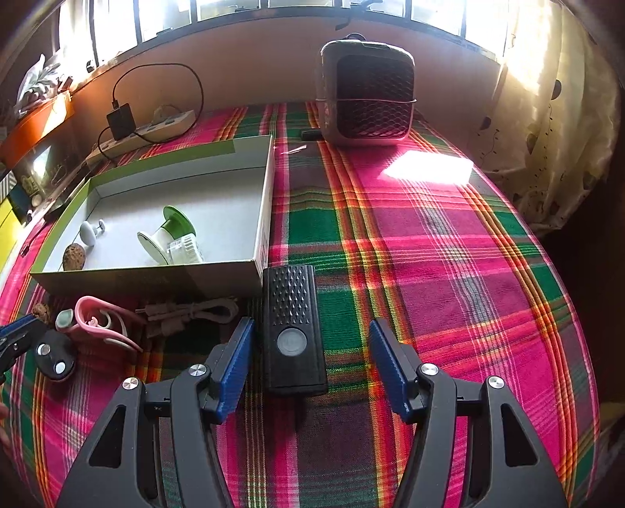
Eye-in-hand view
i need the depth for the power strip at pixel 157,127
About 31.0cm
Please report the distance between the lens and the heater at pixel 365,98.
About 20.5cm
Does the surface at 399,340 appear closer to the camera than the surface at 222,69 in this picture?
Yes
